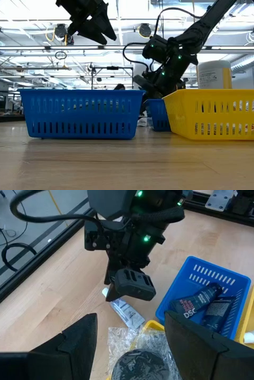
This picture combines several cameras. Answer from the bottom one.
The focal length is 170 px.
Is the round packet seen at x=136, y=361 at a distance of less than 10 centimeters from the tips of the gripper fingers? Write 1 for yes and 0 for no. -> 0
